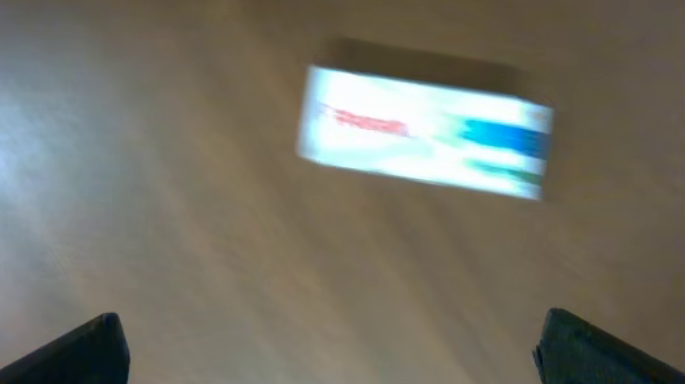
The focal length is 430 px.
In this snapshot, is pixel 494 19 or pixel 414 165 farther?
pixel 494 19

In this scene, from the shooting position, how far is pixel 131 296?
0.854ft

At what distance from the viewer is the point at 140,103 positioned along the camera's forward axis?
0.854ft

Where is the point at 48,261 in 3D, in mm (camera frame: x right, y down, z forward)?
(-181, 42, 259)

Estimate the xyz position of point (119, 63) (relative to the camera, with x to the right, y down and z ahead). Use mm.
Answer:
(-138, -80, 260)

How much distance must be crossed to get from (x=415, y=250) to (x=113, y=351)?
196 millimetres

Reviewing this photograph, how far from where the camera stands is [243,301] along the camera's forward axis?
0.858 feet

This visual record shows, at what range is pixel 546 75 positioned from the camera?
0.264m

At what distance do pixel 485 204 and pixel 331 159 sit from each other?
10.0 centimetres

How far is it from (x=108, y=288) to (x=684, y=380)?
278mm

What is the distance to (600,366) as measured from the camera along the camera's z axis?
0.249 feet

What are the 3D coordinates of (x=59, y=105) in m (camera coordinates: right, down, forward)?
(-0.175, -0.053, 0.259)

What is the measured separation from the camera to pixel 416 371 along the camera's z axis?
263 millimetres

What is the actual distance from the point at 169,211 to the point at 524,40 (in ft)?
0.800

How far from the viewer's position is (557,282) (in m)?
0.264

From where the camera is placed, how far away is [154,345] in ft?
0.855

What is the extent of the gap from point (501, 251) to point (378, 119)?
4.42 inches

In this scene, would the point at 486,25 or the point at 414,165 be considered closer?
the point at 414,165

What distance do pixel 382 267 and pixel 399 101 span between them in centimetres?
10.0

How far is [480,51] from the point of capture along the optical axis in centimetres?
26.4

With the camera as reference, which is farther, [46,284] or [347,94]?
[46,284]
